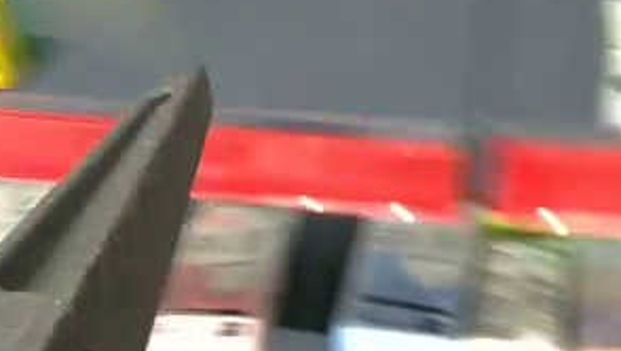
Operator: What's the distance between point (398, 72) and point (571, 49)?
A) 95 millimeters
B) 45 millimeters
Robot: A
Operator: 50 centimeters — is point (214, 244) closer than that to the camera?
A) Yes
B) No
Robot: B
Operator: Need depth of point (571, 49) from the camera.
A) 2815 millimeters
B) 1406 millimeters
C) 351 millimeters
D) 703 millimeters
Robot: C
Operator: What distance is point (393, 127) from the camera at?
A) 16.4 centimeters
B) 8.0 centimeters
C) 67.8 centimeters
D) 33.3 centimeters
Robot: D
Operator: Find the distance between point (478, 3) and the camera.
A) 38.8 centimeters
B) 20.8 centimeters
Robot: A
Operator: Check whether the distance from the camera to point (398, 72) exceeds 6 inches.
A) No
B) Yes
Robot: B
